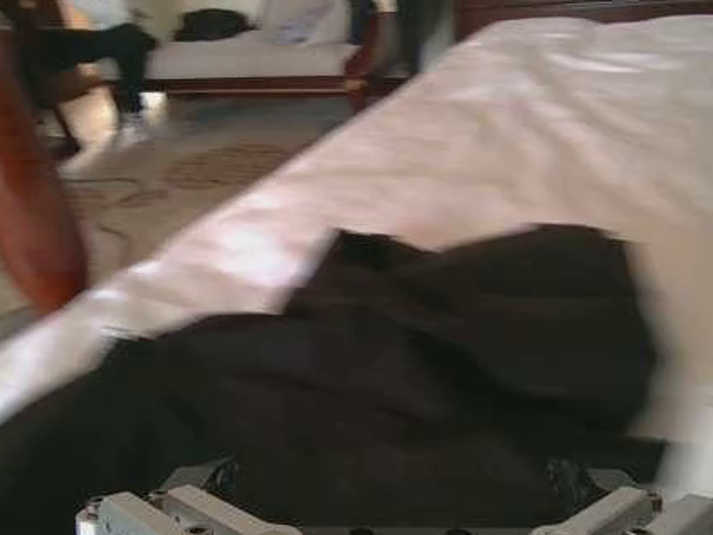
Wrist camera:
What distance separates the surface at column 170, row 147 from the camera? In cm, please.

326.2 centimetres

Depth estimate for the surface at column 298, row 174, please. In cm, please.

76.2 centimetres

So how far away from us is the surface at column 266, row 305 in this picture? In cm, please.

51.4 centimetres

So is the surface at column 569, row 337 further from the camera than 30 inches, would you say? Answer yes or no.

no

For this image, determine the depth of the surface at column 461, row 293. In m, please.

0.397 metres

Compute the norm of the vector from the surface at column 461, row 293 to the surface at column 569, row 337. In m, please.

0.072 metres

